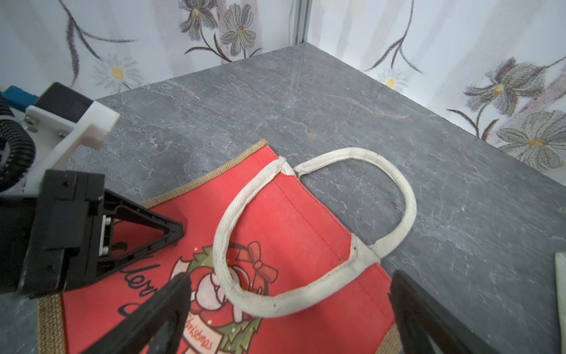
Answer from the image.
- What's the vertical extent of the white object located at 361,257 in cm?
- 2.0 cm
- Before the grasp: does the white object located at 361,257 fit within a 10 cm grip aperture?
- no
